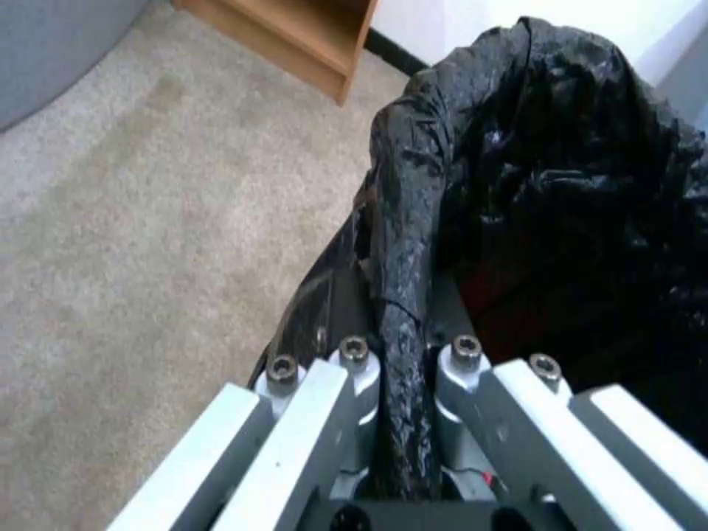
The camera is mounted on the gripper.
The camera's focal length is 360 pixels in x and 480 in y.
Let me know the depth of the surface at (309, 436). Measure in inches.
about 2.7 inches

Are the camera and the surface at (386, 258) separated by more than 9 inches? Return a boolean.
false

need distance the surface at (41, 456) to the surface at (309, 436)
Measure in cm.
about 36.9 centimetres

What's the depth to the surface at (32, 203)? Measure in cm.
about 41.5 centimetres

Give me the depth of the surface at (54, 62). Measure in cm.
about 48.0 centimetres

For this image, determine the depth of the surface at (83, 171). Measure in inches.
about 18.3 inches

